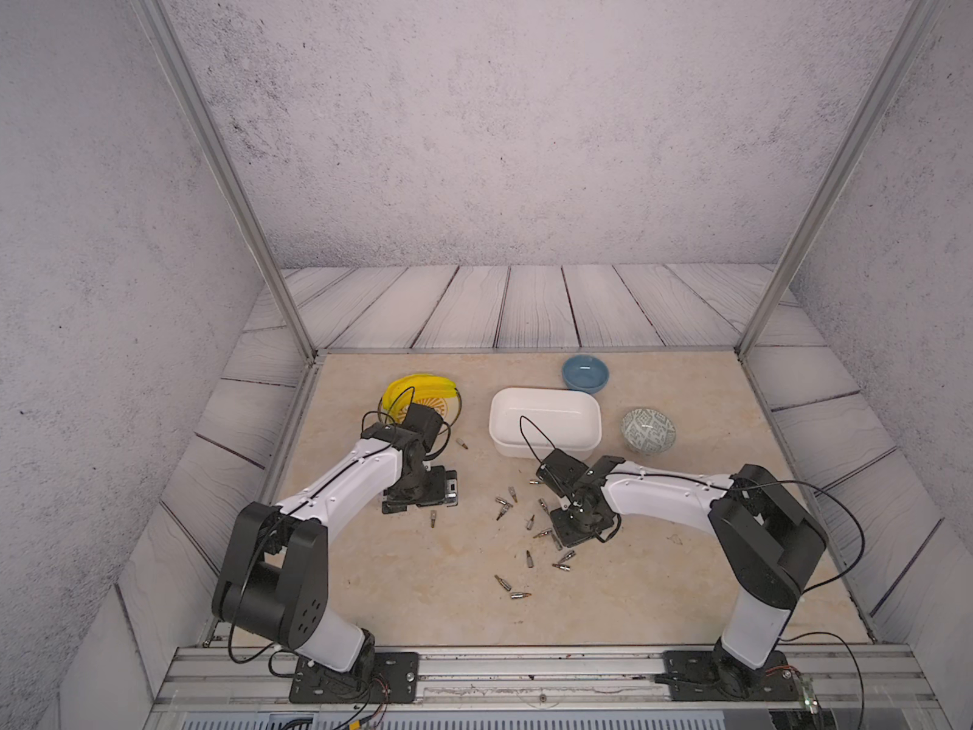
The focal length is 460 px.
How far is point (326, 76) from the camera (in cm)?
78.9
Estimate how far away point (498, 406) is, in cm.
105.4
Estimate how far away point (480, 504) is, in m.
0.952
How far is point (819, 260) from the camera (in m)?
0.984
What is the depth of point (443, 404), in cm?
111.1
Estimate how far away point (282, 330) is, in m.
1.146
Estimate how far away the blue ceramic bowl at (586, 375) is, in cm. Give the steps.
Real span ~ 11.6 cm
Edges: (562, 375), (609, 375)
Span in pixels = 609 - 562 = 47 px
Depth = focal length * real span / span in pixels = 460 * 11.6 / 47 = 113.5 cm
